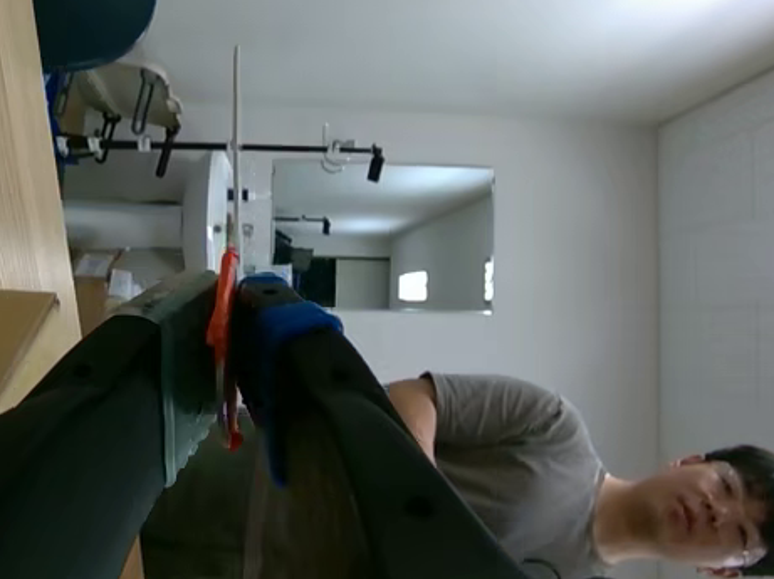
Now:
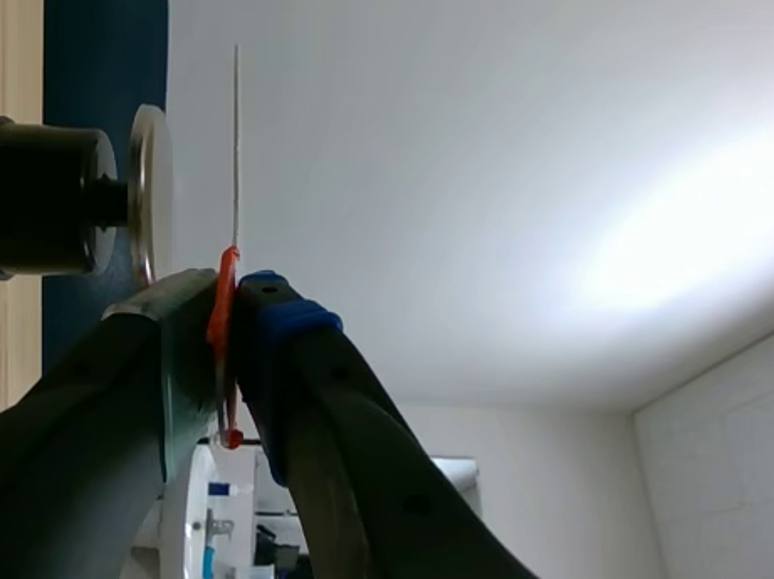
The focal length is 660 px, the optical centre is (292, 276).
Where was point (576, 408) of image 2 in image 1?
[603, 118]
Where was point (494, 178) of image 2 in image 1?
out of view
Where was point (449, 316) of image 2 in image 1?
[483, 12]
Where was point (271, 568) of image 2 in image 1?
[288, 267]
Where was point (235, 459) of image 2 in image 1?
[253, 164]
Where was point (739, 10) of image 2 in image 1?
out of view
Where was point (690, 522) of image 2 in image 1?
[696, 231]
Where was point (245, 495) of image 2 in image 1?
[264, 201]
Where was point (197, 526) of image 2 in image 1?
[218, 229]
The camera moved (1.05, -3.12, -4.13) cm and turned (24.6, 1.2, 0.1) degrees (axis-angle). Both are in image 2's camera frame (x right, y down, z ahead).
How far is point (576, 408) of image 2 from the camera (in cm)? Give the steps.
In image 1: (603, 118)
Lens distortion: small
With the camera's turn undone = (603, 118) rotated by (-24.6, -1.2, -0.1) degrees = (583, 406)
Disparity in x = 583 - 576 = 7 px, too small to triangulate
Depth ≈ 259.2 cm
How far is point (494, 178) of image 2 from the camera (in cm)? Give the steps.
In image 1: out of view, so can't triangulate
Depth ≈ 137.4 cm
